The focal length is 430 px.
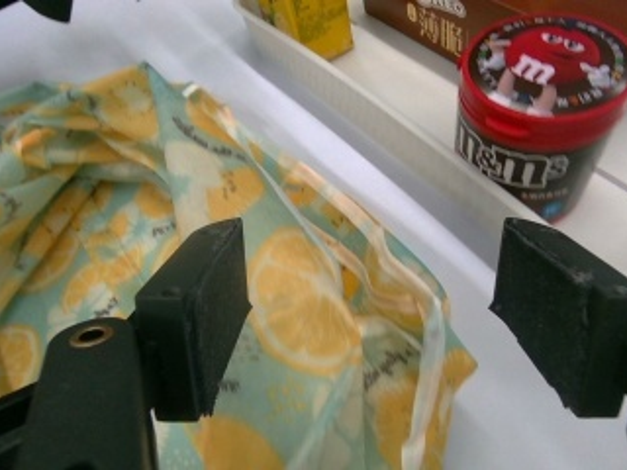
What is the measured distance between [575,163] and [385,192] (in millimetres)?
99

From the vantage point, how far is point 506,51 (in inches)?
6.37

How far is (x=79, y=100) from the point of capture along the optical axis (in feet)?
0.739

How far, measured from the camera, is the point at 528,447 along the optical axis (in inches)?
6.24

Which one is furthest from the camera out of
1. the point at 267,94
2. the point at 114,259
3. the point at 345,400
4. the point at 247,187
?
the point at 267,94

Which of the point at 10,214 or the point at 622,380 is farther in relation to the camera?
the point at 10,214

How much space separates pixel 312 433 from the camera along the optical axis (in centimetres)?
11.2

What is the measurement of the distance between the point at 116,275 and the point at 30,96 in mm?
110

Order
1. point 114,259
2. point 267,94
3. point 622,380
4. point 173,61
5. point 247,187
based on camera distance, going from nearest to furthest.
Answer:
point 622,380 < point 247,187 < point 114,259 < point 267,94 < point 173,61

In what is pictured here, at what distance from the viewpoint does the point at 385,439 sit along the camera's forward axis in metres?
0.127

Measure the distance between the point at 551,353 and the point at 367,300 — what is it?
9.3cm

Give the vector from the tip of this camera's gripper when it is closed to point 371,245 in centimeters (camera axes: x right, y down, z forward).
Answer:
(0.7, -0.2, 6.9)

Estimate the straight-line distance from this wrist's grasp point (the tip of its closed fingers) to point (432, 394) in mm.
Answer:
46

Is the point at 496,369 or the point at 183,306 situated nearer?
the point at 183,306

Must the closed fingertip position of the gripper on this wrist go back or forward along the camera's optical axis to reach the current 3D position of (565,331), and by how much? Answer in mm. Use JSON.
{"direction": "back", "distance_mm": 38}

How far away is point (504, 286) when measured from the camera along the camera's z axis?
0.094 meters

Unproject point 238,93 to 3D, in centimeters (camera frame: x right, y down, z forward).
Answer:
(-5.3, -10.1, 30.8)

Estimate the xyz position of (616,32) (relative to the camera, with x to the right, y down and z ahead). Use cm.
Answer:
(11.8, -7.9, 15.6)

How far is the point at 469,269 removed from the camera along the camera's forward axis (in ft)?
0.662

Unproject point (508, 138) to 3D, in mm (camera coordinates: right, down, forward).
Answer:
(75, -37, 157)

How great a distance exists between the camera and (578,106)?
14.2cm

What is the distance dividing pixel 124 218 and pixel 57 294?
0.180ft

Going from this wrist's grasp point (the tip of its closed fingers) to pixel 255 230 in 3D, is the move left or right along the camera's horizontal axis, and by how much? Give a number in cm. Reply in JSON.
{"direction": "left", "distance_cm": 3.7}

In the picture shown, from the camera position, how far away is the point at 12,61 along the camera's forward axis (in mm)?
395

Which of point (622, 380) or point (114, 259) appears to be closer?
point (622, 380)

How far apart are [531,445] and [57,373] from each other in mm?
167

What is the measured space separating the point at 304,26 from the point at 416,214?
0.141 meters
